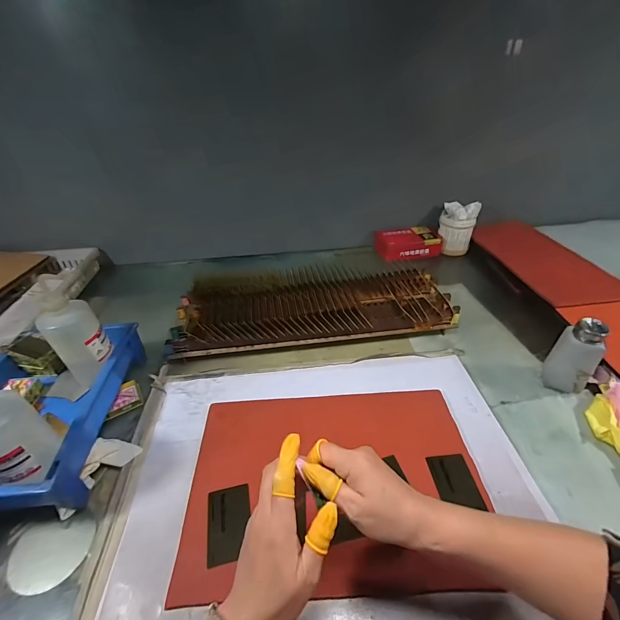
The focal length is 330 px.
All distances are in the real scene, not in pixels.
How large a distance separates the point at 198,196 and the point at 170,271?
1.131 ft

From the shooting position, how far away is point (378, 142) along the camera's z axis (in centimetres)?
137.3

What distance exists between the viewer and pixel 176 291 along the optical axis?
3.477ft

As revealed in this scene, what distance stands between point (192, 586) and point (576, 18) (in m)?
1.487

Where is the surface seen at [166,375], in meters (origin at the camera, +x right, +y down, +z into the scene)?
(-0.272, 0.123, 0.622)

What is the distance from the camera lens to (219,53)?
45.97 inches

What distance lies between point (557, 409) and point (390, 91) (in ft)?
4.144

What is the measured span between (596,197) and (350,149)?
89.4 cm

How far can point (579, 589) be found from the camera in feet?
0.795

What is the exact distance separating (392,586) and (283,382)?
32.1 cm

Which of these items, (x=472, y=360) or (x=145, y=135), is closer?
(x=472, y=360)

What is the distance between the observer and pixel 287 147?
1.358m

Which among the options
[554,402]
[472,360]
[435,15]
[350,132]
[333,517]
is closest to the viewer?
[333,517]

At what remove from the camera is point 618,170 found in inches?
41.28

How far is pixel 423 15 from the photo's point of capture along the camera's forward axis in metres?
1.108

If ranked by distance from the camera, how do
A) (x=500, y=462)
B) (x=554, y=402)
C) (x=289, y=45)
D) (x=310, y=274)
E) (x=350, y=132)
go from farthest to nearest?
(x=350, y=132) > (x=289, y=45) > (x=310, y=274) > (x=554, y=402) > (x=500, y=462)

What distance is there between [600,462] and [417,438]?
0.253 metres

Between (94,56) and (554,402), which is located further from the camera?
(94,56)

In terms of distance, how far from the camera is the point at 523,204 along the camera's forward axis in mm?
1224

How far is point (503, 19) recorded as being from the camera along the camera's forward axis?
3.291ft

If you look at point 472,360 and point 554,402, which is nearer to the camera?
point 554,402

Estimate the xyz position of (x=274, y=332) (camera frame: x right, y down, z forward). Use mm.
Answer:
(-66, 41, 609)

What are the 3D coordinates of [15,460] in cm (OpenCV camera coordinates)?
(-32.8, 16.7, 36.5)
